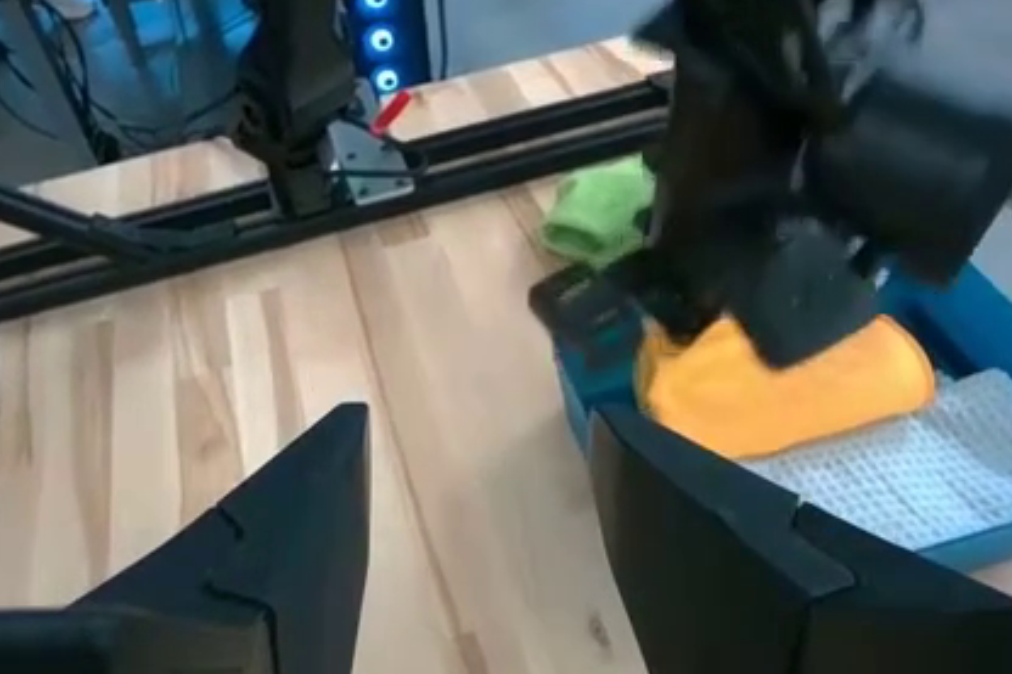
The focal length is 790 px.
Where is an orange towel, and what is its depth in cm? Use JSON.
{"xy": [745, 409], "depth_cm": 44.0}
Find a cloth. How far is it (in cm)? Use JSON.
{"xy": [592, 234], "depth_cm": 57.2}
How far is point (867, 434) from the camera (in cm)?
43.3
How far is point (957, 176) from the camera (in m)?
0.26
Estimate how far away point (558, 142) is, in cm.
68.3
